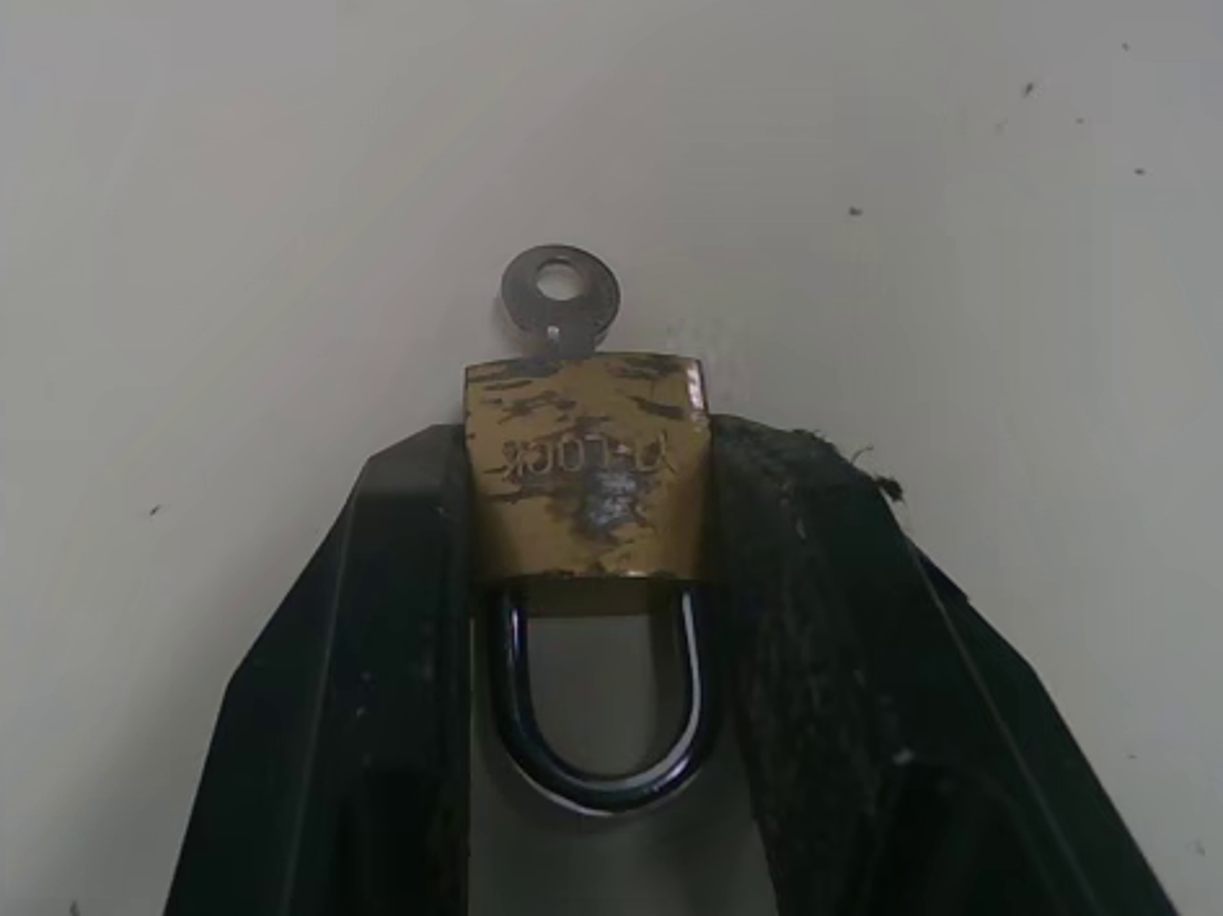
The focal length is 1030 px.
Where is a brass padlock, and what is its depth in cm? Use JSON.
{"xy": [585, 443], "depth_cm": 9.1}
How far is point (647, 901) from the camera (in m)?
0.085
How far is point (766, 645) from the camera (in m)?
0.076
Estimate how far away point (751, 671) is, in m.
0.079
